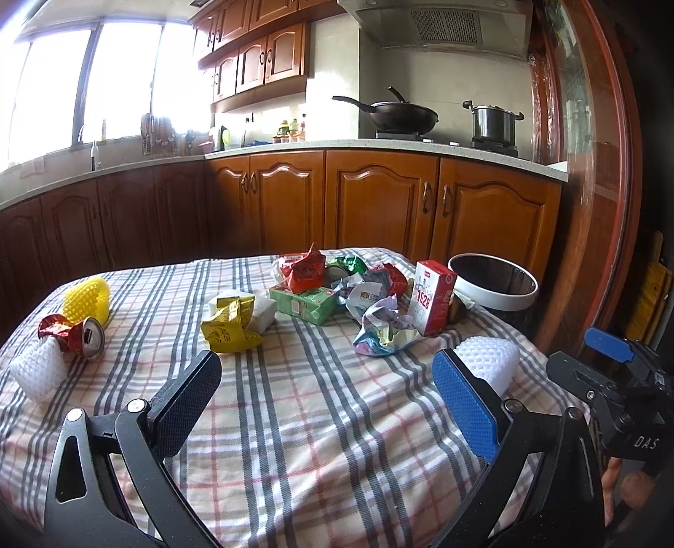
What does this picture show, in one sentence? It shows a gripper held over a cloth-covered table scattered with packaging and other litter in a kitchen with wooden cabinets.
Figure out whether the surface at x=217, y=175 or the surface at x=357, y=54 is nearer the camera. surface at x=357, y=54
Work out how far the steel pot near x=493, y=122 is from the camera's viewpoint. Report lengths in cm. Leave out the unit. 73
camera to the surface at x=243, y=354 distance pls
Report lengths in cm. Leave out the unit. 27
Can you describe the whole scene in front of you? A table with a plaid cloth is covered with crumpled wrappers, small boxes, foam nets and a crushed can, with a white-rimmed dark bin at its far right edge. Behind it is a kitchen with brown wooden cabinets, a bright window on the left, and a dark pan and a metal pot under a range hood. Black gripper jaws with blue pads reach in from the bottom of the view.
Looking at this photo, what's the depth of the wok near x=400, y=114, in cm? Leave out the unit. 88
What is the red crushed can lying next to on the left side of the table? The crushed can is next to a white foam net and a yellow foam net.
